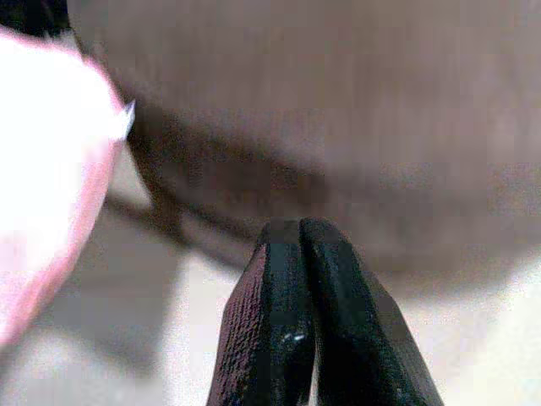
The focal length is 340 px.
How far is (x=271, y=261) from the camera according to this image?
2.74 inches

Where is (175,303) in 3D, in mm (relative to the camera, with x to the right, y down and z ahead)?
(-152, 166, 553)

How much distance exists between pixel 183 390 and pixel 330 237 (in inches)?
19.92

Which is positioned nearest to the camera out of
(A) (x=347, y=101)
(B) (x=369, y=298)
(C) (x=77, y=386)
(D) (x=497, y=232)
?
(B) (x=369, y=298)

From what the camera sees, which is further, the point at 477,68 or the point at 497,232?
the point at 497,232

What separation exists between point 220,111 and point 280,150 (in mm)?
55

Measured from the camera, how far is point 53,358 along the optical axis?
497 millimetres

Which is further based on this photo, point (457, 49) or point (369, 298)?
point (457, 49)

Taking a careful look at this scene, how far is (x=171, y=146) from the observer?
31.7 cm

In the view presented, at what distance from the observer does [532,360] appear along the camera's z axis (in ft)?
1.796

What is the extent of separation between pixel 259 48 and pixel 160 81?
0.274 ft

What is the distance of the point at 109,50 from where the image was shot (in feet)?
0.945

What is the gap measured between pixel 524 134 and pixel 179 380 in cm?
50.6

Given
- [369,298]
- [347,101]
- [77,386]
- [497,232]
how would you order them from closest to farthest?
[369,298], [347,101], [497,232], [77,386]

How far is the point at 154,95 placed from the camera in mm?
277

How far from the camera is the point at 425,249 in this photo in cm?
34.3

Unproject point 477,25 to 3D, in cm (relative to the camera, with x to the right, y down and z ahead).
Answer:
(17.0, -14.3, 27.6)

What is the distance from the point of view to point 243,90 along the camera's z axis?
256 millimetres

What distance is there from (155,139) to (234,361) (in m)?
0.296

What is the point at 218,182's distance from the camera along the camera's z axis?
328mm

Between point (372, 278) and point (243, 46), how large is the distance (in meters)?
0.237

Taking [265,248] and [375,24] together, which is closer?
[265,248]

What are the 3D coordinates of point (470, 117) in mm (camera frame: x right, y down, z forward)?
(148, -62, 248)
